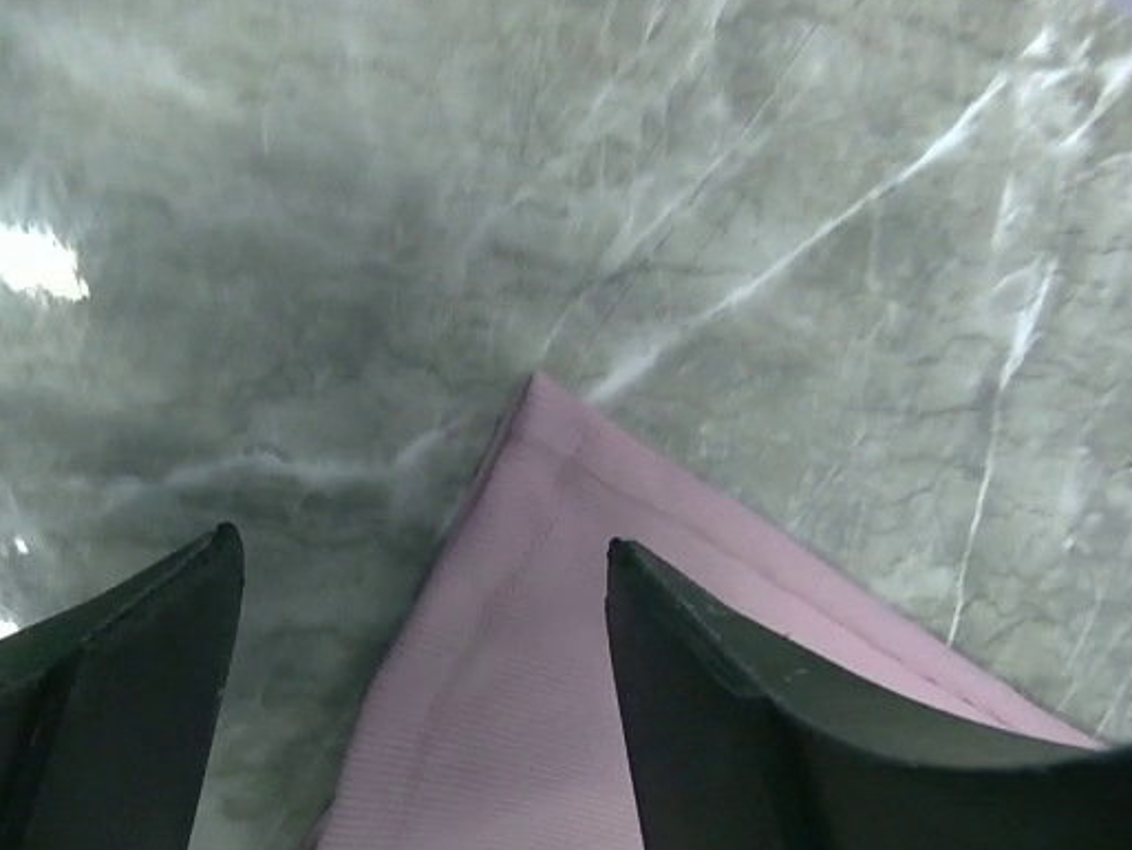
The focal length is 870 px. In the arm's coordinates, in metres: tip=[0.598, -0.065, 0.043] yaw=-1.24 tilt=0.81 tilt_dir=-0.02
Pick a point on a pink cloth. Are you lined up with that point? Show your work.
Pink cloth: at (482, 842)
Spot straight below the gripper: (391, 529)
Error right in the picture ≈ 0.021 m
Error up in the picture ≈ -0.072 m
Picture right, in the arm's axes = (cos(yaw), sin(yaw)) = (cos(-1.24), sin(-1.24)) = (0.325, -0.946)
Picture up, in the arm's axes = (-sin(yaw), cos(yaw)) = (0.946, 0.325)
Move = error right * picture right + error up * picture up = 0.021 * (0.325, -0.946) + (-0.072) * (0.946, 0.325) = (-0.061, -0.043) m
New position = tip + move = (0.598, -0.065) + (-0.061, -0.043) = (0.537, -0.108) m
Length of the move = sqrt((-0.061)^2 + (-0.043)^2) = 0.075 m
Lined up (within 0.02 m)? 0.075 >= 0.02, so no
